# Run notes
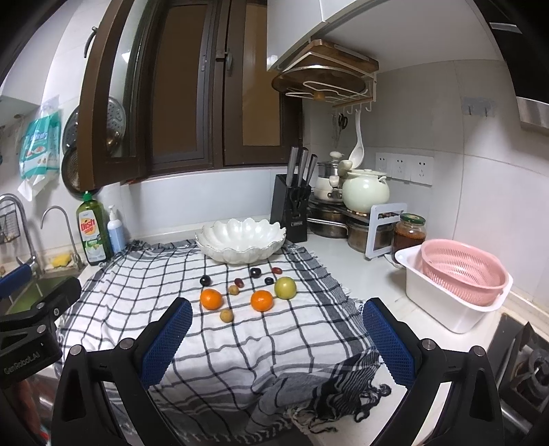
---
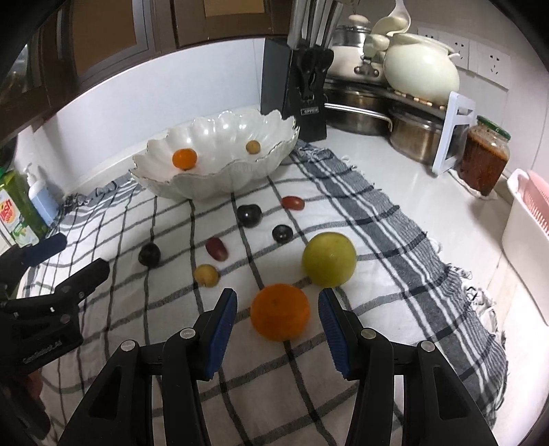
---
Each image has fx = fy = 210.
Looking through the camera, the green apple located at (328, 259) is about 16.4 cm away.
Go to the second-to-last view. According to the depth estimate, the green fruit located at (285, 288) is 43.0 cm from the camera.
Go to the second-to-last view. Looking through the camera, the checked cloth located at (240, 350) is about 30.5 cm away.
